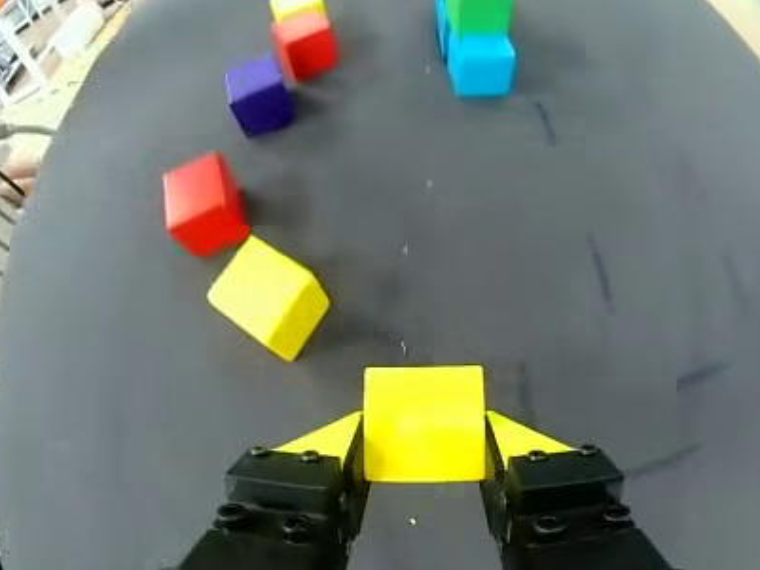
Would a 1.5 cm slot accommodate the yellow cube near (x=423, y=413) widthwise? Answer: No
